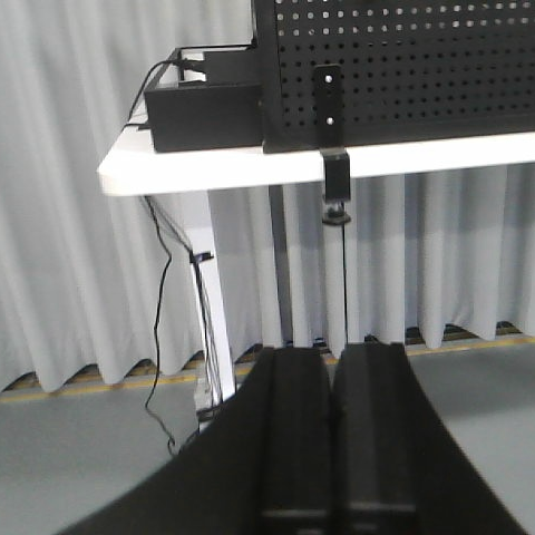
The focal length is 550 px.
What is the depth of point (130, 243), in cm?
141.1
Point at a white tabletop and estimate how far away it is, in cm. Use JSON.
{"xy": [489, 147], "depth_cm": 64.9}
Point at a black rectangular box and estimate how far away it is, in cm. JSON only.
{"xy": [200, 106], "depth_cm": 63.2}
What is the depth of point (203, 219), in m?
0.89
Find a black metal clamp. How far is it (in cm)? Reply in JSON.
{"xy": [337, 184], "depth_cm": 62.5}
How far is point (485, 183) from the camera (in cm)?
146.1
